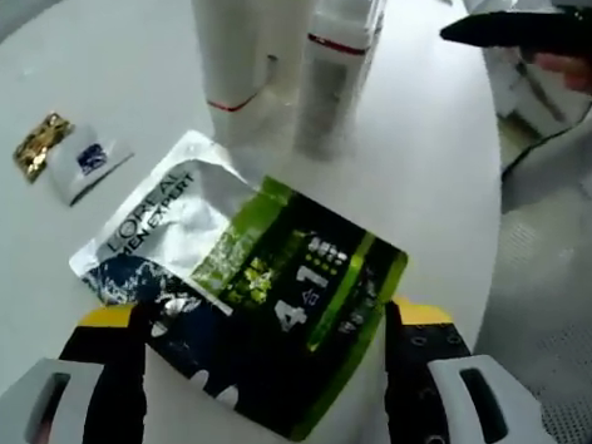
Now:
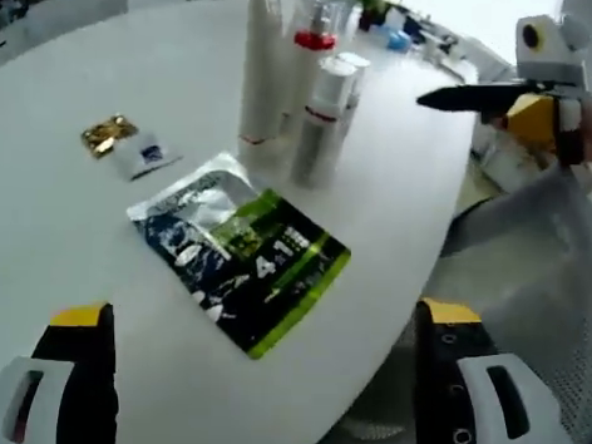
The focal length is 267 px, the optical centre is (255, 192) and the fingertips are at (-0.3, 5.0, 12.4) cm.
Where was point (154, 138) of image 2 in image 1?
[93, 133]
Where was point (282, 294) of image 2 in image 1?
[324, 347]
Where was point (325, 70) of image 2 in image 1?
out of view
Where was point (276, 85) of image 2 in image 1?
[251, 14]
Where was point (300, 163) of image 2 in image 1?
[309, 126]
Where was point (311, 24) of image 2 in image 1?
out of view
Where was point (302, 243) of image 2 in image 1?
[339, 261]
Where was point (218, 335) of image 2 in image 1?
[241, 423]
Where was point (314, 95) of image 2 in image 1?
[324, 15]
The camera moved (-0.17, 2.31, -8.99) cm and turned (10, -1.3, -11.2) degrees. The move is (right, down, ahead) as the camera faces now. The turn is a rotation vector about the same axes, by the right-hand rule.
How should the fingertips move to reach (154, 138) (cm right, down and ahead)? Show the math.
Match in image 1: (93, 133)
Lens distortion: too large to triangulate
Depth by eye ≈ 28.3 cm
Right of the camera ≈ -11.5 cm
Down from the camera ≈ -6.2 cm
From the fingertips = (right, down, depth) − fingertips = (-11.5, -6.2, 28.3) − (-0.3, 5.0, 12.4) = (-11.2, -11.2, 15.9) cm
Between the fingers? no
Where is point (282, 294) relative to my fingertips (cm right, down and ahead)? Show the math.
Match in image 1: (324, 347)
Lens distortion: too large to triangulate
Depth by eye ≈ 18.2 cm
Right of the camera ≈ 1.9 cm
Down from the camera ≈ 7.3 cm
From the fingertips = (right, down, depth) − fingertips = (1.9, 7.3, 18.2) − (-0.3, 5.0, 12.4) = (2.2, 2.3, 5.8) cm
Between the fingers? no
